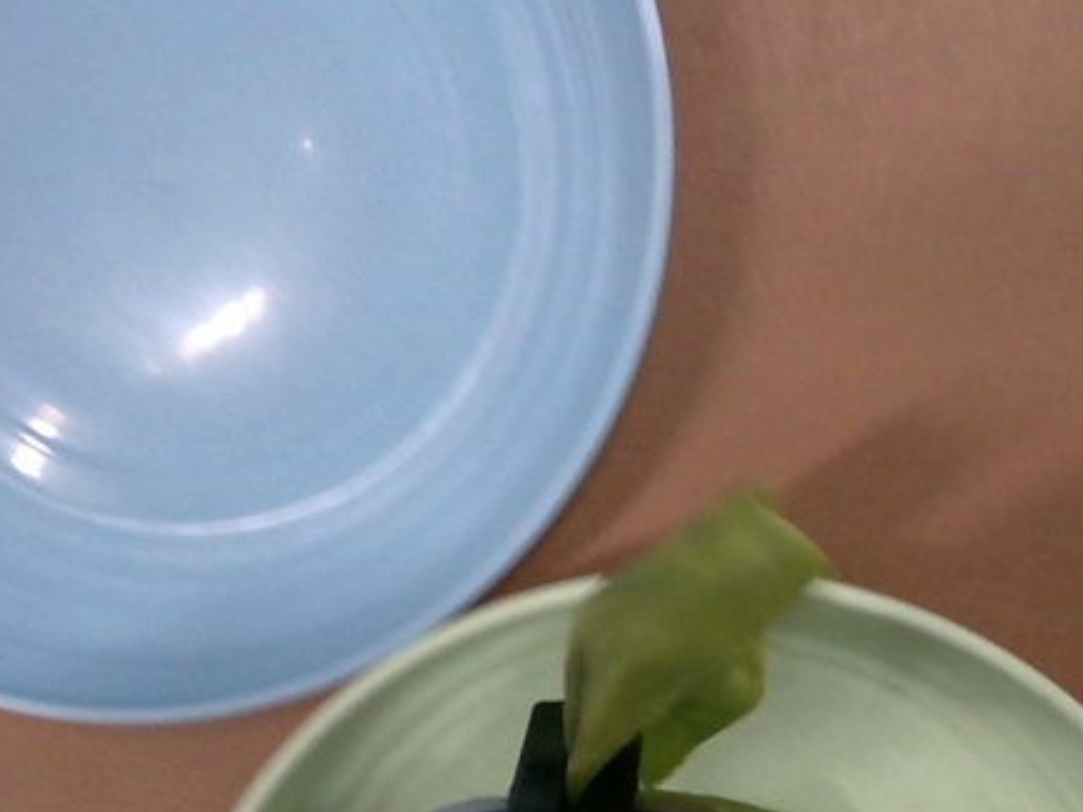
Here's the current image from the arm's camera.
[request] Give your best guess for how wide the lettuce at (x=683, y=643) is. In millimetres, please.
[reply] 46 millimetres.
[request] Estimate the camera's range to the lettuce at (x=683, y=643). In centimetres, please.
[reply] 13.5 centimetres.
